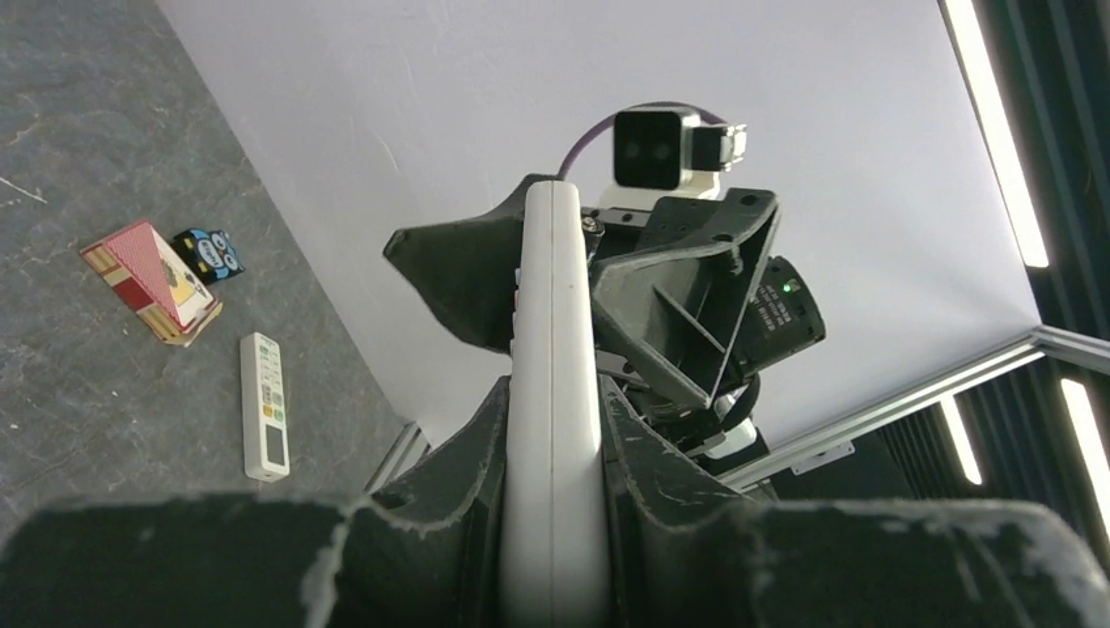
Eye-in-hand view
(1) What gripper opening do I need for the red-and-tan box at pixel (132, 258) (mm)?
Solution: 61 mm
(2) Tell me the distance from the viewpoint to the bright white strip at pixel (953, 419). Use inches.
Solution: 131.7 in
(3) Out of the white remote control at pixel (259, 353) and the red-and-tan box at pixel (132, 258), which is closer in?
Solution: The red-and-tan box
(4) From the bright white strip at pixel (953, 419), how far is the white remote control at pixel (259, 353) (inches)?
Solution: 152.6 in
